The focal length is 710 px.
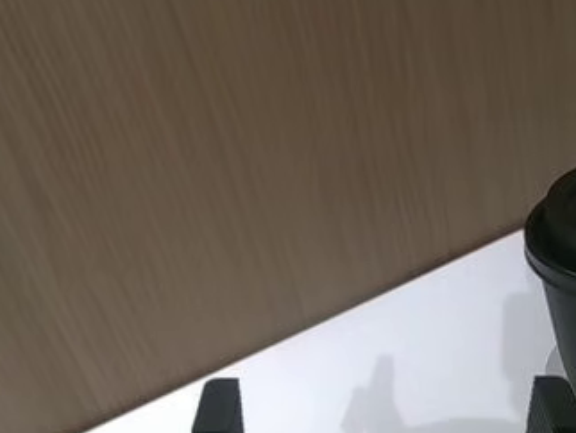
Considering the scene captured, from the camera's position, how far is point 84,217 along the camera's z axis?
352mm

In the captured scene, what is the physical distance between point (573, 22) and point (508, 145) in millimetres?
83

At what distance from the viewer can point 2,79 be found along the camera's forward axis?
0.319 meters

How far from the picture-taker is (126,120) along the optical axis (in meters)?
0.343

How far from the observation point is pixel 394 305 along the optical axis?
0.418m

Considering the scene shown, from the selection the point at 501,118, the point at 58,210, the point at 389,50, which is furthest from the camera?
the point at 501,118

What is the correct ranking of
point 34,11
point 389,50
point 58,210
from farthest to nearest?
point 389,50 > point 58,210 > point 34,11

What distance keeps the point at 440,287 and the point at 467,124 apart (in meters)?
0.099

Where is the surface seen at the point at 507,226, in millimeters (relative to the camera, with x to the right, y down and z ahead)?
(145, 6, 456)

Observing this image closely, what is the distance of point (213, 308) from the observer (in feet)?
1.294

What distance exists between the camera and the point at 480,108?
0.416 m

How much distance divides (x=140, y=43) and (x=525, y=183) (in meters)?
0.255

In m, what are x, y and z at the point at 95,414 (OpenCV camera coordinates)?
(-0.104, 0.108, 0.389)

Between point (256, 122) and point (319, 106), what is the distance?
3.5 cm

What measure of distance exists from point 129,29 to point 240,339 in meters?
0.178

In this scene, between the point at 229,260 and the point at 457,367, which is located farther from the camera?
the point at 229,260

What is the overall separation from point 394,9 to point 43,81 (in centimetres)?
17.7

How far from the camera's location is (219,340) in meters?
0.402

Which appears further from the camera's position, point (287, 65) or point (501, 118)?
point (501, 118)

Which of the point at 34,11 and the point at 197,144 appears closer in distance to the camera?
the point at 34,11

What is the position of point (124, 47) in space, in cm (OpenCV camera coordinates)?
(-7.3, -7.6, 33.2)

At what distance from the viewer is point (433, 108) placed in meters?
0.403

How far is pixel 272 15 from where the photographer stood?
0.352 m
